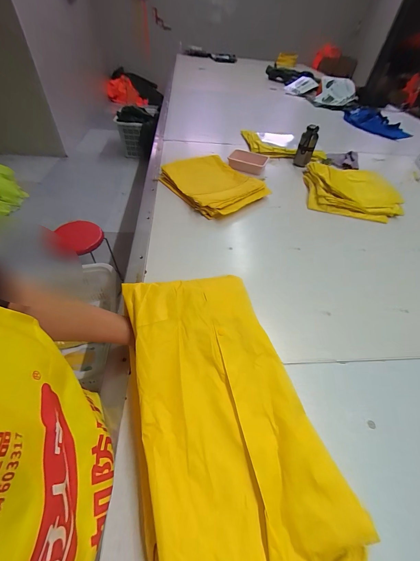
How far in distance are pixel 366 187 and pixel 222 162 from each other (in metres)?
0.648

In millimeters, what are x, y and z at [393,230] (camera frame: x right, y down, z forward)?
(686, -186, 888)

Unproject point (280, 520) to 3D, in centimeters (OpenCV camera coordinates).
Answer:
(8.8, 29.8, 29.6)

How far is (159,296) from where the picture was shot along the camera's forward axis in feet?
1.492

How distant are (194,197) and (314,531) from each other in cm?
83.6

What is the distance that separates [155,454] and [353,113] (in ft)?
8.618

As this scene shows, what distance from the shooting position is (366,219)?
0.923 meters

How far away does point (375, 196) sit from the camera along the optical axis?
3.305 feet

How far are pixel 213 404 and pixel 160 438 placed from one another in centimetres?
8.9

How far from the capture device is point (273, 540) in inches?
11.19

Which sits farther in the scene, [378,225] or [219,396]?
[378,225]

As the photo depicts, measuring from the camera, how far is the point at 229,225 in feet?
2.703

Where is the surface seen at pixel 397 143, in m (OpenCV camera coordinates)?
(1.454, -1.063, 1.841)

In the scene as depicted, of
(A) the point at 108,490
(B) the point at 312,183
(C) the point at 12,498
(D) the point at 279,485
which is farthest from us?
(B) the point at 312,183

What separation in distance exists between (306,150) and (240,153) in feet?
1.024

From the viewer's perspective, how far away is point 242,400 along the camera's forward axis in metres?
0.377

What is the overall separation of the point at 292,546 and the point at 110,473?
0.234 m

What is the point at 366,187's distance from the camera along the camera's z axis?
3.453 feet

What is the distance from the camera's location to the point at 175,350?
0.400m

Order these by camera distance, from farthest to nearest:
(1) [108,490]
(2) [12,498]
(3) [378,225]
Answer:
1. (3) [378,225]
2. (1) [108,490]
3. (2) [12,498]

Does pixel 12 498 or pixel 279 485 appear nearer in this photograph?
pixel 12 498

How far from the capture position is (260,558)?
27.5 centimetres

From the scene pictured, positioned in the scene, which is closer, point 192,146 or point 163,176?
point 163,176
